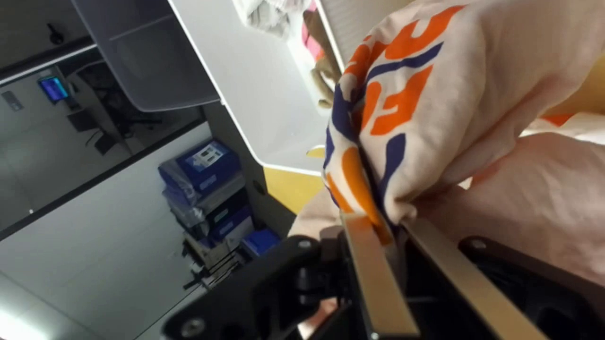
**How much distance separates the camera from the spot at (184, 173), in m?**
The depth is 4.468 m.

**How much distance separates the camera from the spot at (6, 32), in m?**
The depth is 3.323 m.

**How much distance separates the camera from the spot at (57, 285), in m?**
The depth is 4.107 m.

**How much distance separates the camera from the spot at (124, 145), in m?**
The depth is 4.389 m.

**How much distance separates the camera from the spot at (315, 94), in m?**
The depth is 0.642 m.

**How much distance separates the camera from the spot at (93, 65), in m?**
The depth is 3.845 m.

